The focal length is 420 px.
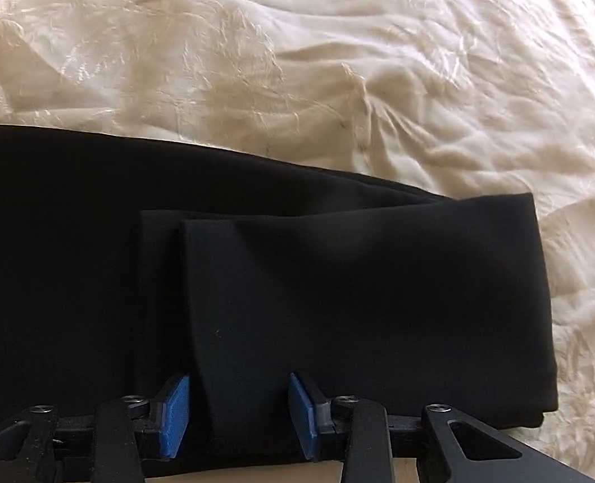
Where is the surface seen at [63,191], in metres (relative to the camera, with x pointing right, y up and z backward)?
(-0.102, 0.024, -0.162)

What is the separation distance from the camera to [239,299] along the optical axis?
150mm

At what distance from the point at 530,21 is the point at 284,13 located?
276 mm

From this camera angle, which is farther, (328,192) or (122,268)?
(328,192)

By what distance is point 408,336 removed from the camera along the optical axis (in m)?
0.17

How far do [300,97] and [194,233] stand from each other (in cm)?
10.9

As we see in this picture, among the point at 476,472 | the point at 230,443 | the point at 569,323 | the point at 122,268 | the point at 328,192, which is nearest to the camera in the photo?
the point at 476,472

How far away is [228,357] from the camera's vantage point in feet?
0.47

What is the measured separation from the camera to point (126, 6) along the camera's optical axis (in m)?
0.21

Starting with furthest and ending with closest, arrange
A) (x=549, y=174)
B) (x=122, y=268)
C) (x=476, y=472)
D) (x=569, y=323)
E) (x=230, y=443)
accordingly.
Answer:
(x=549, y=174) > (x=569, y=323) > (x=122, y=268) > (x=230, y=443) > (x=476, y=472)

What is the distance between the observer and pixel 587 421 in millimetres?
211

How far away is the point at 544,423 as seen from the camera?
0.664 ft

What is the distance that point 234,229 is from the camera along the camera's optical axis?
156 millimetres

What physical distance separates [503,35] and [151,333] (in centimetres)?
36.2

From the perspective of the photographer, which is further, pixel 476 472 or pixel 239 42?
pixel 239 42

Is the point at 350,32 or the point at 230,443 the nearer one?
the point at 230,443

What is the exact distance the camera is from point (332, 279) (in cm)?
16.1

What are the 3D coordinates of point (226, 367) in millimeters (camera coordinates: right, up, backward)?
(-25, -44, -141)

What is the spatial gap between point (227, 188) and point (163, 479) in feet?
0.42

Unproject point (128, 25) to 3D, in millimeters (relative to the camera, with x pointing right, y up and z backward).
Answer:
(-95, 132, -210)

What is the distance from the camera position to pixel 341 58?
0.23 metres

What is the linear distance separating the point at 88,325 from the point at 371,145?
0.555 ft

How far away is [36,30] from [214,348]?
0.21 m
